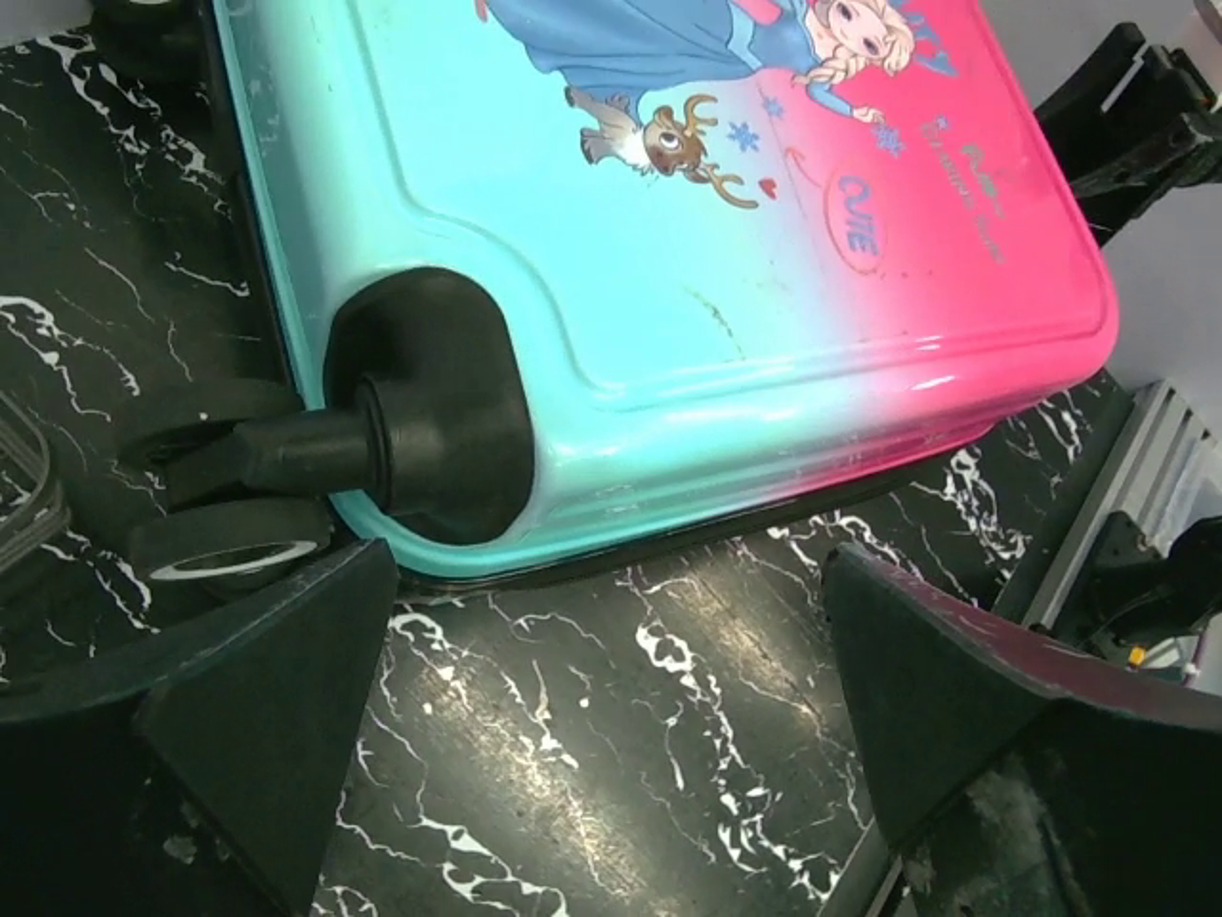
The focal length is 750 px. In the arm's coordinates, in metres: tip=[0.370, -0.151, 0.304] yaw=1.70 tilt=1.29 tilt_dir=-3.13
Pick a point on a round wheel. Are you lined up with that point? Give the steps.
Round wheel: pixel (249, 535)
Where the gripper would land if it went straight down: (401, 696)
Error right in the image ≈ -0.071 m
Error up in the image ≈ 0.019 m
Image right, in the arm's axes = (cos(yaw), sin(yaw)) = (cos(1.70), sin(1.70)) = (-0.129, 0.992)
Image up, in the arm's axes = (-sin(yaw), cos(yaw)) = (-0.992, -0.129)
Move = error right × image right + error up × image up = -0.071 × (-0.129, 0.992) + 0.019 × (-0.992, -0.129) = (-0.010, -0.073) m
Goal = tip + move = (0.370, -0.151) + (-0.010, -0.073) = (0.360, -0.224) m
Distance to move = √((-0.010)² + (-0.073)²) = 0.074 m
Lined up (within 0.02 m)? 0.074 ≥ 0.02, so no
